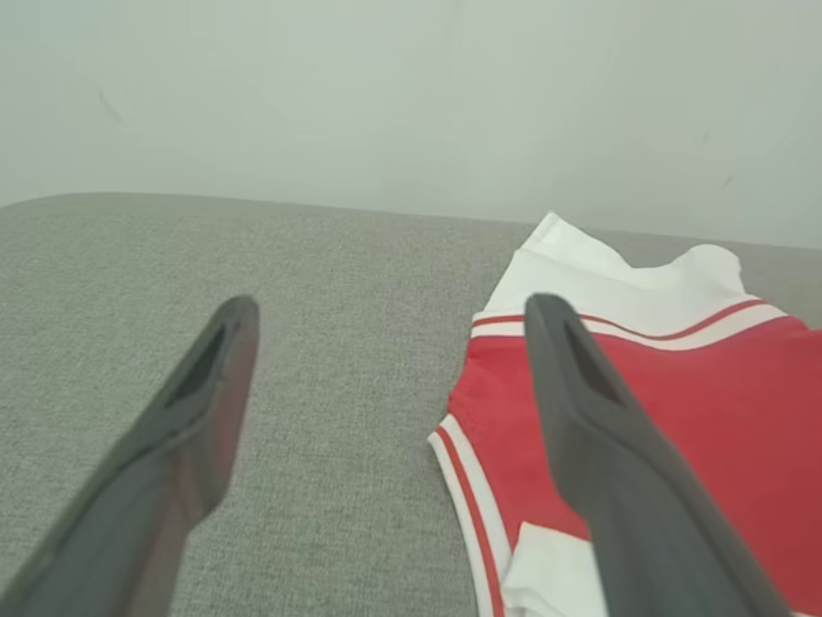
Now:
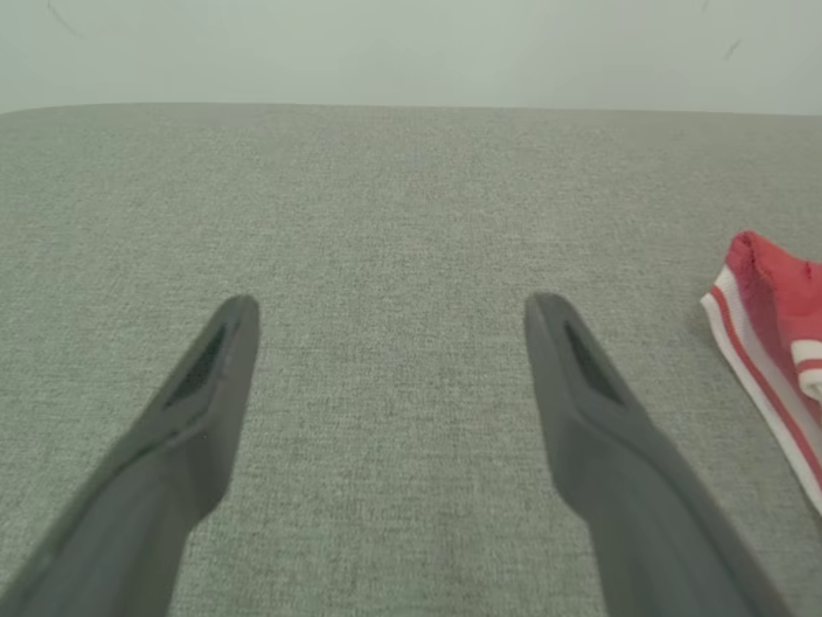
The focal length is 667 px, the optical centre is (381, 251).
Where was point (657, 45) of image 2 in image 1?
[659, 169]
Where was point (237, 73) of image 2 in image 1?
[266, 167]
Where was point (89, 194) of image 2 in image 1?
[131, 288]
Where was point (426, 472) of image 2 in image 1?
[429, 584]
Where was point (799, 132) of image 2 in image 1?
[786, 268]
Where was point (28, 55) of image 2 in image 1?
[73, 137]
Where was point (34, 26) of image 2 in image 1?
[83, 112]
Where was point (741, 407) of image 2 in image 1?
hidden
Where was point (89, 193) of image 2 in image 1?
[131, 286]
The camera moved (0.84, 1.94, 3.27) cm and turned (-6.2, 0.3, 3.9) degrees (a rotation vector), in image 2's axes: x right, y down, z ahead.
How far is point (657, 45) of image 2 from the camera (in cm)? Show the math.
Same point in image 1: (659, 169)
Lens distortion: small
Corrected for the turn = (659, 169) rotated by (6.2, -0.3, -3.9) degrees = (652, 76)
Disparity in y = 76 - 45 = 31 px
Pixels from centre = 76 - 251 = -175 px
Depth = (focal length * move down - pixels from centre * move ahead) / disparity = (667 * 1.94 - (-175) * 3.27) / 31 = (1293.98 - (-572.25)) / 31 = 1866.23 / 31 = 60.2 cm
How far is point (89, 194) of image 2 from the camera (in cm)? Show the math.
Same point in image 1: (131, 288)
Lens distortion: small
Corrected for the turn = (131, 288) rotated by (6.2, -0.3, -3.9) degrees = (128, 233)
Disparity in x = 128 - 89 = 39 px
Pixels from centre = 128 - 381 = -253 px
Depth = (focal length * move right - pixels from centre * move ahead) / disparity = (667 * 0.84 - (-253) * 3.27) / 39 = (560.28 - (-827.31)) / 39 = 1387.59 / 39 = 35.6 cm
